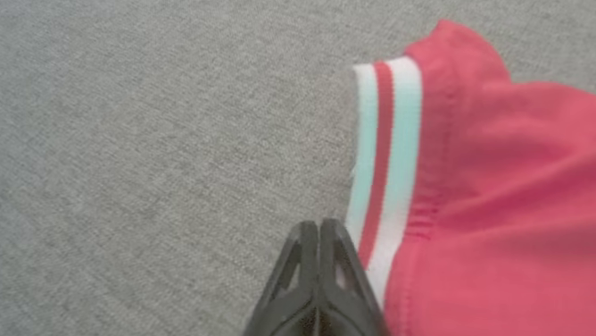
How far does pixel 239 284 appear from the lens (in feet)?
0.36

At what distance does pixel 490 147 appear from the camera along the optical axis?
0.11 meters

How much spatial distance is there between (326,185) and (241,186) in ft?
0.08

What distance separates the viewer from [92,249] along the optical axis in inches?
4.83

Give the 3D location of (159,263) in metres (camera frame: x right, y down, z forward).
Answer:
(-0.037, 0.025, 0.117)

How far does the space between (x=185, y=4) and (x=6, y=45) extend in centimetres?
7.7

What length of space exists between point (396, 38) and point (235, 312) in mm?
113

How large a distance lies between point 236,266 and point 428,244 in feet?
0.16

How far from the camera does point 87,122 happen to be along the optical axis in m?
0.15

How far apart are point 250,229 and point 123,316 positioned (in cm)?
3.9

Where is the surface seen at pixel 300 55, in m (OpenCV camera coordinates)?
(0.001, -0.040, 0.163)

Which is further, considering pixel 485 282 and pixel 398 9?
pixel 398 9

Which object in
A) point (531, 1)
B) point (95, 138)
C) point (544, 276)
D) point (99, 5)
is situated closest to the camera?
point (544, 276)

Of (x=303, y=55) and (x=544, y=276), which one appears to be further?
(x=303, y=55)

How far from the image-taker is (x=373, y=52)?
0.16 meters

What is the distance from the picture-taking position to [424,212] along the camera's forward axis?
4.37 inches

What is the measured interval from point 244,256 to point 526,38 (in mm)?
127

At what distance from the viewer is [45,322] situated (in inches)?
4.43

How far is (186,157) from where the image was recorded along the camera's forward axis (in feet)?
0.45

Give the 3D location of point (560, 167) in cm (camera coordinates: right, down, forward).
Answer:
(6.9, 0.0, 11.3)

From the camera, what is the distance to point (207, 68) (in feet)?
0.54

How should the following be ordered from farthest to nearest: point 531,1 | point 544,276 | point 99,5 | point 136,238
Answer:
point 99,5
point 531,1
point 136,238
point 544,276

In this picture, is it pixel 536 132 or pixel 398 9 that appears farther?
pixel 398 9
